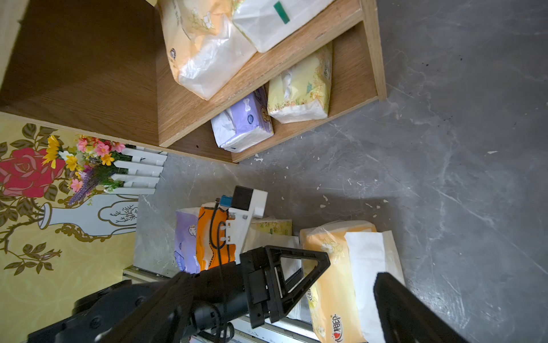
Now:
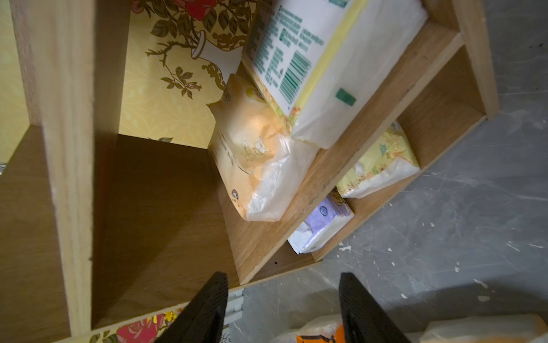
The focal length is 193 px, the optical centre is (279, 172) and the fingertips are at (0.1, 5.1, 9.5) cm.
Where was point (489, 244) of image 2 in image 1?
[340, 177]
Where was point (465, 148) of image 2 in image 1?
[358, 115]
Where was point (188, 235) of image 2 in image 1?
[114, 82]
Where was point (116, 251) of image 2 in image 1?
[26, 54]
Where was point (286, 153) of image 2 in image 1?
[226, 36]
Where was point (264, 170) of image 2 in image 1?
[205, 43]
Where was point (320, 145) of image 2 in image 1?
[255, 46]
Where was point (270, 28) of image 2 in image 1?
out of view
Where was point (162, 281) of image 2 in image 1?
[78, 106]
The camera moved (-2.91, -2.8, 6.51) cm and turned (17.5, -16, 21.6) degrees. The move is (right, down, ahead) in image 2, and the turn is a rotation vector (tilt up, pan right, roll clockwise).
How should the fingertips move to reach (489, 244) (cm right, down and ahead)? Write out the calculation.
In image 1: (340, 177)
Lens distortion: small
Without the rotation = (340, 177) rotated by (-17.5, 16, -21.6) degrees = (419, 203)
Parallax in x = 419 - 489 = -70 px
Pixels from centre = 419 - 279 = 140 px
Depth = (focal length * move right - pixels from centre * move ahead) / parallax = (193 * (-2.91) - 140 * 6.51) / (-70) = (-561.63 - 911.4) / (-70) = -1473.03 / (-70) = 21.0 cm
Right of the camera ≈ 22.9 cm
Down from the camera ≈ 7.4 cm
Offset = (right, down, depth) - fingertips = (22.9, 7.4, 21.0) - (0.1, 5.1, 9.5) = (22.8, 2.3, 11.5) cm
Would closing now pinch that exact spot? no
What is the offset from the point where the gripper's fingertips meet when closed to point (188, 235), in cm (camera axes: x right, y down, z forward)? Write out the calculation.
In image 1: (114, 82)
Lens distortion: small, but non-square pixels can throw off triangulation
Estimated depth ≈ 25.7 cm
Right of the camera ≈ -12.2 cm
Down from the camera ≈ 7.9 cm
Offset = (right, down, depth) - fingertips = (-12.2, 7.9, 25.7) - (0.1, 5.1, 9.5) = (-12.3, 2.8, 16.2) cm
Would closing now pinch that exact spot? no
